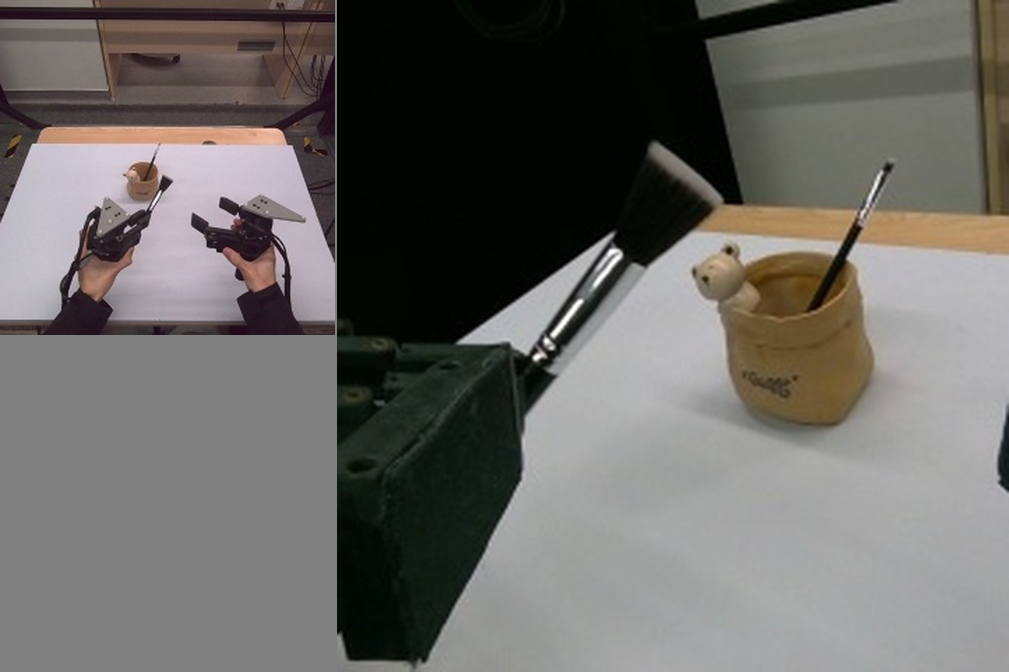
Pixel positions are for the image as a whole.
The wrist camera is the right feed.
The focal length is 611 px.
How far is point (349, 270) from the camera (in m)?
1.095
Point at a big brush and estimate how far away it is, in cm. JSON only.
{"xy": [623, 258], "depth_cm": 18.2}
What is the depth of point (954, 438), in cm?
31.1
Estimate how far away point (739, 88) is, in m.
1.631
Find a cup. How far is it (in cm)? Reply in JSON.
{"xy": [800, 354], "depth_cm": 31.7}
